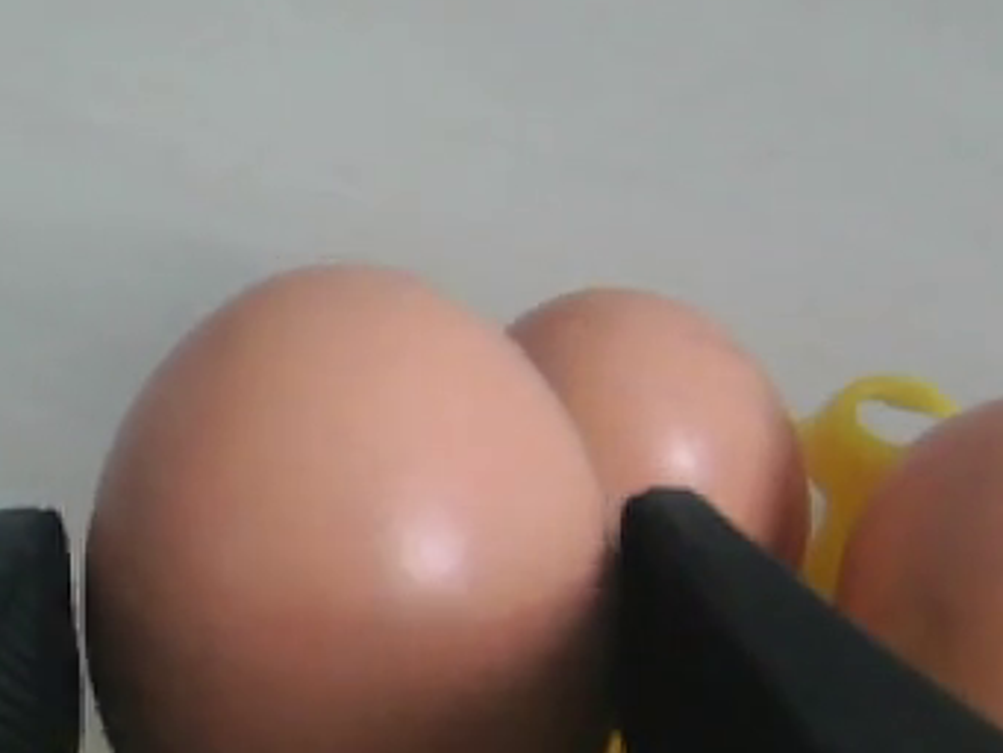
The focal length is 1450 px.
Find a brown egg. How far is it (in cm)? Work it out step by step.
Location: (348, 551)
Endpoints: (86, 620), (603, 604)
Size in pixels = sqrt((603 - 86)**2 + (620 - 604)**2) = 517 px
Actual size ~ 3.9 cm
Depth = focal length * actual size / size in pixels = 1450 * 3.9 / 517 = 10.9 cm
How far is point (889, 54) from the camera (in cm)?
29.7
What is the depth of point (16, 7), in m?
0.37
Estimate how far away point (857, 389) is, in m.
0.19
